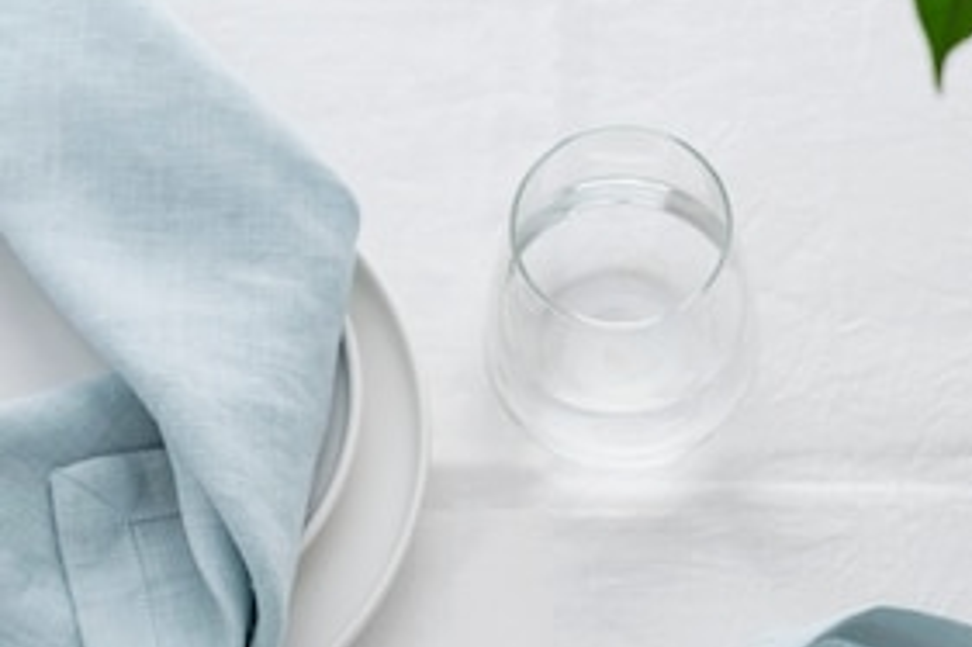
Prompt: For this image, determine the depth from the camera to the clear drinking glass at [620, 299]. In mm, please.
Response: About 1107 millimeters from the camera.

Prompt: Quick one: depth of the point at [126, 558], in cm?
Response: It's roughly 105.3 centimeters from the lens.

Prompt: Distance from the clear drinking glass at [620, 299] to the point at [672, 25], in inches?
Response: My estimate is 3.9 inches.

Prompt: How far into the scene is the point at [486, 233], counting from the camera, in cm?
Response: About 112.8 centimeters from the camera.

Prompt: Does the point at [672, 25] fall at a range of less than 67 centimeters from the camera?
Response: no

